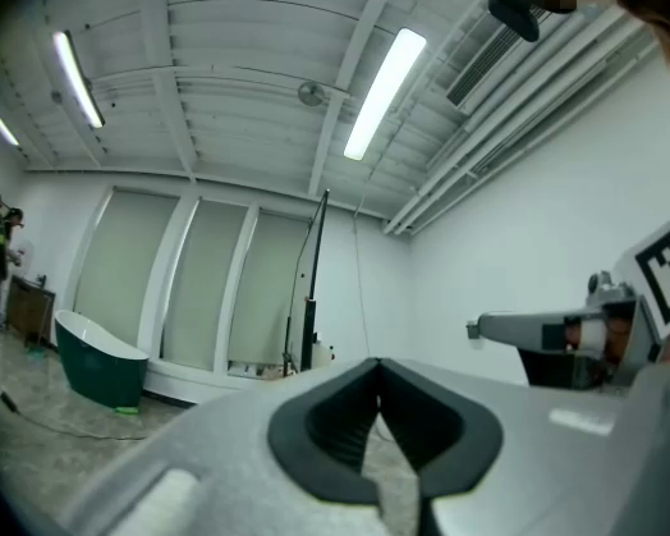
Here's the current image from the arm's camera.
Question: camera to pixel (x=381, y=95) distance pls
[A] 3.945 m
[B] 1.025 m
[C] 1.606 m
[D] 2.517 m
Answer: [B]

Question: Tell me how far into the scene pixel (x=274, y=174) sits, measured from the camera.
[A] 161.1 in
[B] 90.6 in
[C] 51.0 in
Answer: [B]

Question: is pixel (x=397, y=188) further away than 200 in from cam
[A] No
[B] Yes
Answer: [A]

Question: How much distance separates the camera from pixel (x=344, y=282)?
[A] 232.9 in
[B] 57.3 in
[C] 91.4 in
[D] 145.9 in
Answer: [C]

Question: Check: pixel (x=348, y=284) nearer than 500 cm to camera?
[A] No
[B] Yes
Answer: [B]

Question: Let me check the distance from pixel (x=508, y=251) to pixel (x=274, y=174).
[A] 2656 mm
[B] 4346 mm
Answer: [A]

